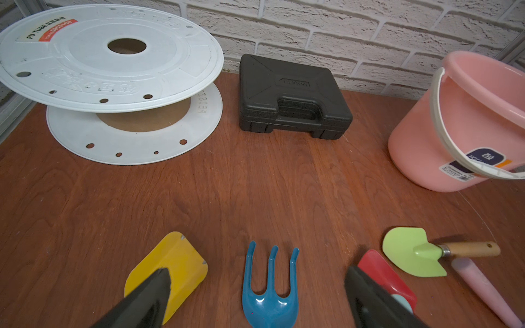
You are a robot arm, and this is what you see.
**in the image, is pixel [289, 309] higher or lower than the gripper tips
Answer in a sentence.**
Pixel [289, 309] is lower in the image.

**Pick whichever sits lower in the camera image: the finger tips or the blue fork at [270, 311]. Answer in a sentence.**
In the camera image, the blue fork at [270, 311] appears lower than the finger tips.

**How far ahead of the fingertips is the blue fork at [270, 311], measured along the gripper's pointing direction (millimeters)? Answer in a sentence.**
Looking down the gripper's axis, the fingertips are behind the blue fork at [270, 311] by 63mm.

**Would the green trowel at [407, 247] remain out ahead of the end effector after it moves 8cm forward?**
Yes.

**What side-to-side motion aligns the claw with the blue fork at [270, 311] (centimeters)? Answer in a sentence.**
Measured sideways from the fingers, the position of the blue fork at [270, 311] is 1.4cm right.

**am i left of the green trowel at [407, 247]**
Yes.

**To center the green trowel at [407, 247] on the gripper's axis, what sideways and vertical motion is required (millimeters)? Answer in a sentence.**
Aligning the claw with the green trowel at [407, 247] in the end effector's frame takes 247mm right and 160mm down.

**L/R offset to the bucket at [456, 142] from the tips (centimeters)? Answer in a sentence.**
Relative to the jaws, the side-to-side position of the bucket at [456, 142] is 31.3cm right.

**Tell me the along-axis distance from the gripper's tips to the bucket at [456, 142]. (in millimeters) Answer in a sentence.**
Looking down the gripper's axis, the fingertips are behind the bucket at [456, 142] by 213mm.

